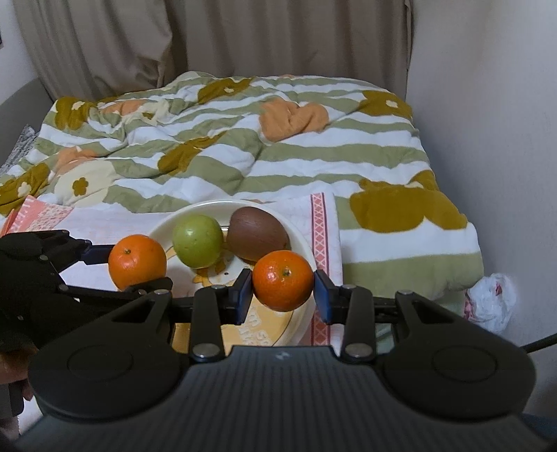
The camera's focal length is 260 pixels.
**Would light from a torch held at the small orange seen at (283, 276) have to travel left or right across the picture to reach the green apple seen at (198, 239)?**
left

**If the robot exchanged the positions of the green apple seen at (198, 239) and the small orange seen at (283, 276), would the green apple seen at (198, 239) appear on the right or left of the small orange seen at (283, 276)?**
right

